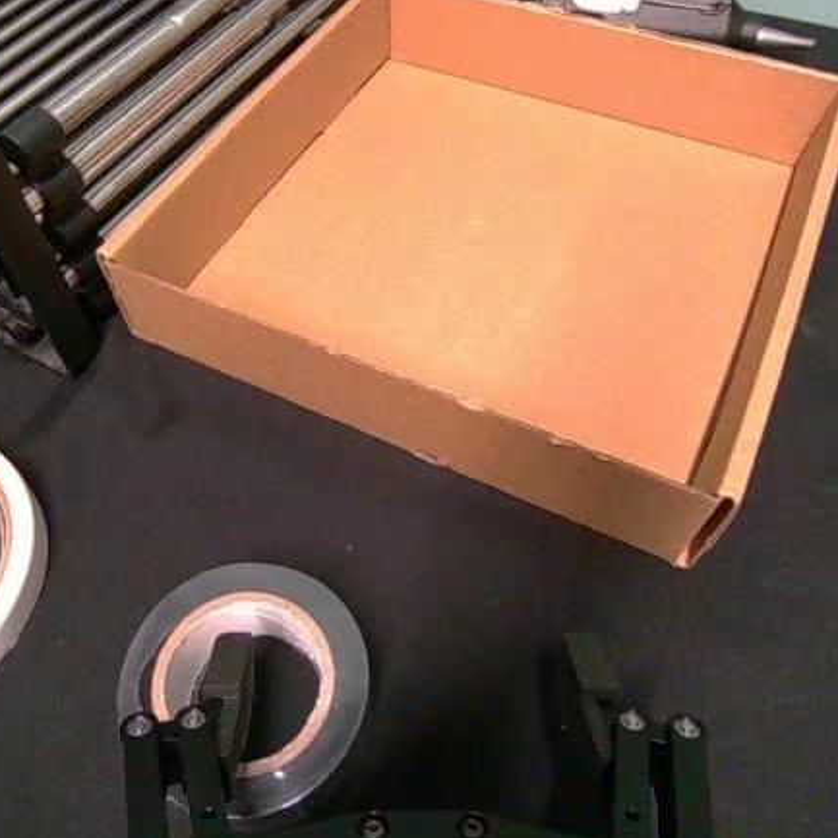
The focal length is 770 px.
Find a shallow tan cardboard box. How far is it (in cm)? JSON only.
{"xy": [506, 233], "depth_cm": 29.3}
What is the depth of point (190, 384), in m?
0.258
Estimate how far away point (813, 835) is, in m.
0.176
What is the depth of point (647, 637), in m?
0.203
